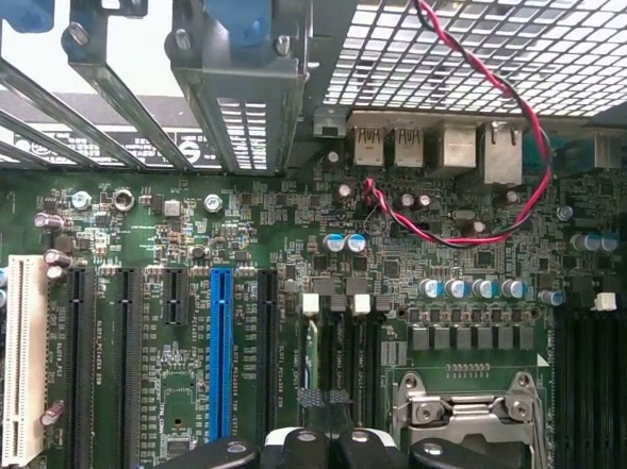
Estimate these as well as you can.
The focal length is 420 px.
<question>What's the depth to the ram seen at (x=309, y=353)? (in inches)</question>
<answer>7.3</answer>
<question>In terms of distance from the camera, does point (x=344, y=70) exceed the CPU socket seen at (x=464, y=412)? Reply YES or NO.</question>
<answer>NO</answer>
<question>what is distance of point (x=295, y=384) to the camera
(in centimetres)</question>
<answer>19.0</answer>
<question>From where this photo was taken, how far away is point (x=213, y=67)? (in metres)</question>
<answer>0.086</answer>
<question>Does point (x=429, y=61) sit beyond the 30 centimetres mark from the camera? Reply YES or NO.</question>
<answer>NO</answer>
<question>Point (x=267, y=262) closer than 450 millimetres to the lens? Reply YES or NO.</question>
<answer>YES</answer>
